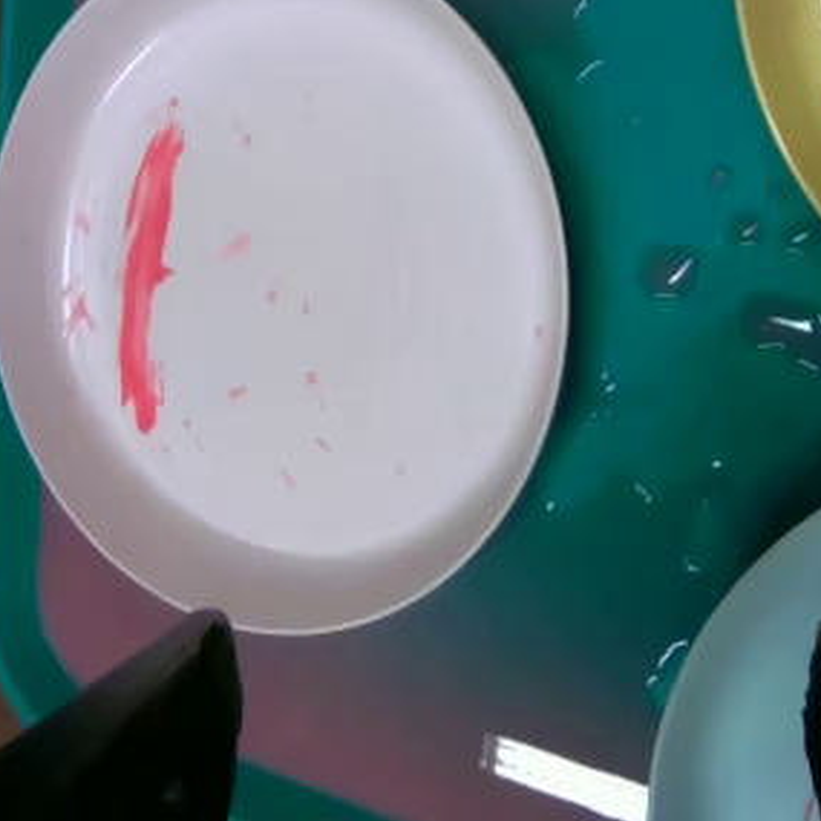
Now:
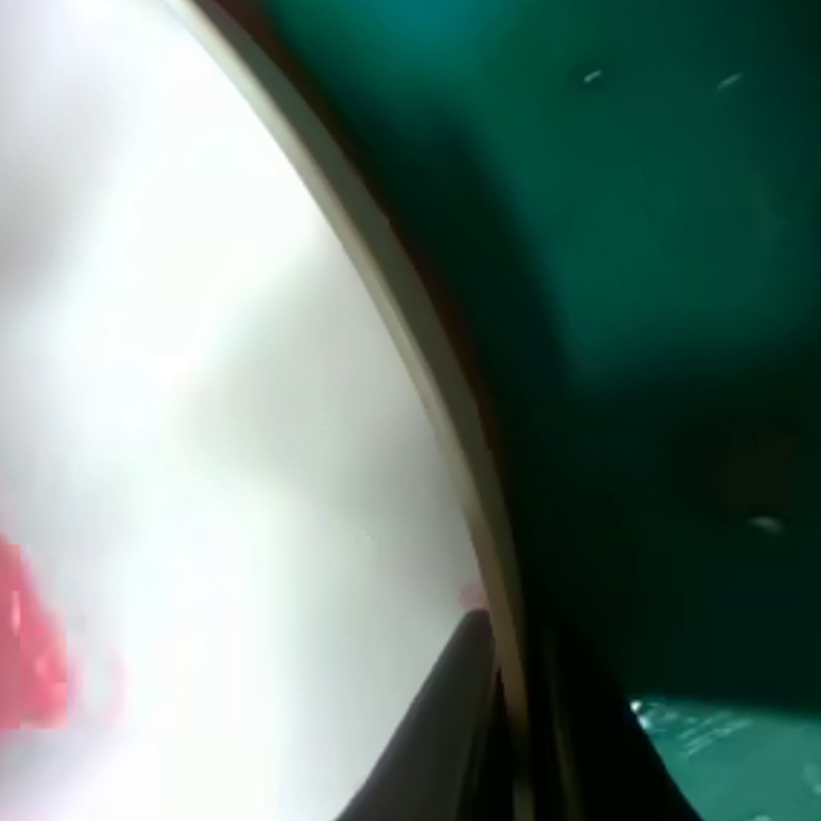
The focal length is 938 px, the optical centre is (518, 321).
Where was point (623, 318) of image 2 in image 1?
[630, 212]
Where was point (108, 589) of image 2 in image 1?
[377, 324]
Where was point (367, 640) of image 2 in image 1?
[499, 348]
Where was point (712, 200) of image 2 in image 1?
[669, 170]
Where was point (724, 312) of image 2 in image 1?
[668, 212]
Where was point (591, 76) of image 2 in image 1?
[632, 121]
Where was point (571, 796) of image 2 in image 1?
on the gripper
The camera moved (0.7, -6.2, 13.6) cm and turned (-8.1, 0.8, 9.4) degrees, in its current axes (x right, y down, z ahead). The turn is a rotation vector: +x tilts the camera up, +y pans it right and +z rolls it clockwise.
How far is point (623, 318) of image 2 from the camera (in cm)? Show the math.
Same point in image 1: (630, 212)
Lens distortion: small
With the camera's turn undone = (630, 212) rotated by (8.1, -0.8, -9.4) degrees = (589, 59)
Parallax in y = 59 - 318 = -259 px
Pixels from centre = 59 - 321 = -262 px
Depth = (focal length * move down - pixels from centre * move ahead) / parallax = (938 * (-6.2) - (-262) * 13.6) / (-259) = (-5815.6 - (-3563.2)) / (-259) = -2252.4 / (-259) = 8.7 cm
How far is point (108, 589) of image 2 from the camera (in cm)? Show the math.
Same point in image 1: (377, 324)
Lens distortion: small
With the camera's turn undone = (377, 324) rotated by (8.1, -0.8, -9.4) degrees = (354, 215)
Parallax in y = 215 - 589 = -374 px
Pixels from centre = 215 - 321 = -106 px
Depth = (focal length * move down - pixels from centre * move ahead) / parallax = (938 * (-6.2) - (-106) * 13.6) / (-374) = (-5815.6 - (-1441.6)) / (-374) = -4374 / (-374) = 11.7 cm
